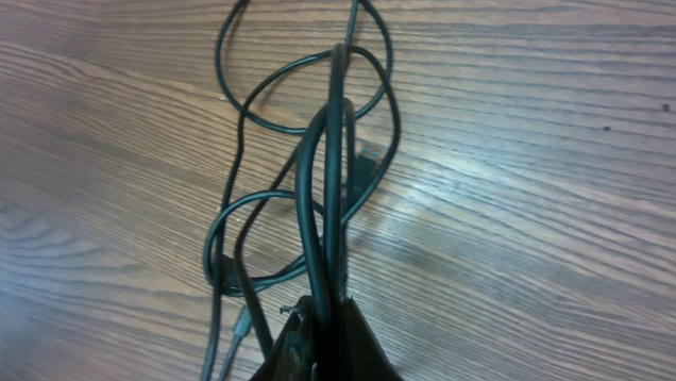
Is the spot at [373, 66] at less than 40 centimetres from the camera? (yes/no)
Yes.
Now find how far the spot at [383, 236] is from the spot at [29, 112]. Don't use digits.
Thirty-eight centimetres.
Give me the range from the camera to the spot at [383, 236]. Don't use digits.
Twenty-five centimetres.
